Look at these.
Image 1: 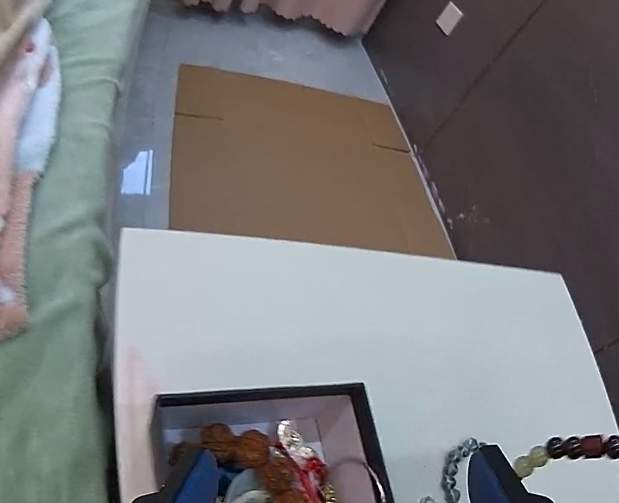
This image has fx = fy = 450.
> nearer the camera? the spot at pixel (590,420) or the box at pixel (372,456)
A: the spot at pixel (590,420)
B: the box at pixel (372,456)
B
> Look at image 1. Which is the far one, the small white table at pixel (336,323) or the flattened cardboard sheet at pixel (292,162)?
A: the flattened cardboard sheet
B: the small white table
A
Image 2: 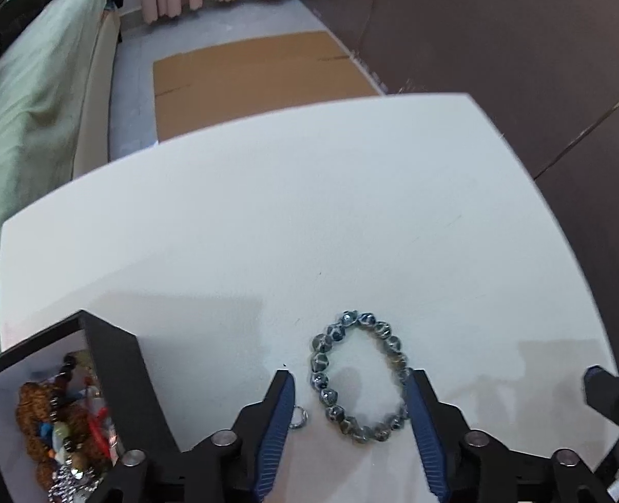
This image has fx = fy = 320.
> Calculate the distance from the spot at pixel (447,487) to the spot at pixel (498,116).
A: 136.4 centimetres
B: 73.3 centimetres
B
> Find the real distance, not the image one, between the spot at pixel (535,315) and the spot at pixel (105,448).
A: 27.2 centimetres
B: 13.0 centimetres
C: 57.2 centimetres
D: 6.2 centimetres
A
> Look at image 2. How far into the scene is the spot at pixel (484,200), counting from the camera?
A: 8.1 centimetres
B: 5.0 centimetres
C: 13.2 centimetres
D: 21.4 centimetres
D
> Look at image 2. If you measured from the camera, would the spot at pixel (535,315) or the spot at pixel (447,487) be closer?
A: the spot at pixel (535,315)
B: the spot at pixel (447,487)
B
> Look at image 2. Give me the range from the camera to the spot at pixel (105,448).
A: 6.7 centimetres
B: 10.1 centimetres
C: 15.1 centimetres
B
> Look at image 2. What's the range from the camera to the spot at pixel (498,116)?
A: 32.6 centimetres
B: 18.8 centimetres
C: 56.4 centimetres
C
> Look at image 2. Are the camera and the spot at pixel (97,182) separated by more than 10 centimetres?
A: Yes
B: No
A
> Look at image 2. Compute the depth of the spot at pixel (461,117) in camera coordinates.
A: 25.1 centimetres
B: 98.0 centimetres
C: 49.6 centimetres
A
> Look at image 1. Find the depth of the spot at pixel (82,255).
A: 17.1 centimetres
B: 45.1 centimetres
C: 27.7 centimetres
C
